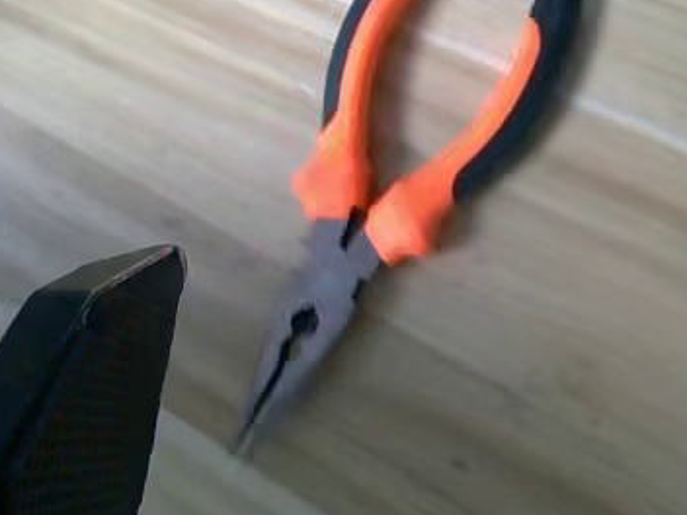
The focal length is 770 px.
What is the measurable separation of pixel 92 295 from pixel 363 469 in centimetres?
15.9

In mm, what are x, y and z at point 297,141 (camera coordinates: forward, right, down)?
(232, -14, -35)

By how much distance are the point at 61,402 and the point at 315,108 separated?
174 millimetres

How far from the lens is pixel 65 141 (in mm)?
256

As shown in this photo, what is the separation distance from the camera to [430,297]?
21.8 cm

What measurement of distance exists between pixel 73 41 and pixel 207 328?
0.355 feet

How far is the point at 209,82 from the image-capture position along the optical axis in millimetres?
242

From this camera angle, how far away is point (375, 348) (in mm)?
222

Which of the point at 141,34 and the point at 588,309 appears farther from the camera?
the point at 141,34

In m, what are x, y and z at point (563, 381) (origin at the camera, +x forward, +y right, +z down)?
(0.207, 0.059, 0.033)

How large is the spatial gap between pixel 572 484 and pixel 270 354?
90mm

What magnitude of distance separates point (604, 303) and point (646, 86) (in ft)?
0.198

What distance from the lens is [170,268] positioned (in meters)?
0.099

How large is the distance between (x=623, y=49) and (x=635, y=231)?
0.051 m

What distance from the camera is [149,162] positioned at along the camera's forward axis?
0.246 meters

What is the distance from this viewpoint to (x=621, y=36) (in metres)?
0.208

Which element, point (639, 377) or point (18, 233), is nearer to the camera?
point (639, 377)

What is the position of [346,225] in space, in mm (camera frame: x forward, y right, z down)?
(215, 1, -9)

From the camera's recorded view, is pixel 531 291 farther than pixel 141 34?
No

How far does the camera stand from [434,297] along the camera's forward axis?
218 millimetres

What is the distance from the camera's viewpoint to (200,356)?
0.237 metres
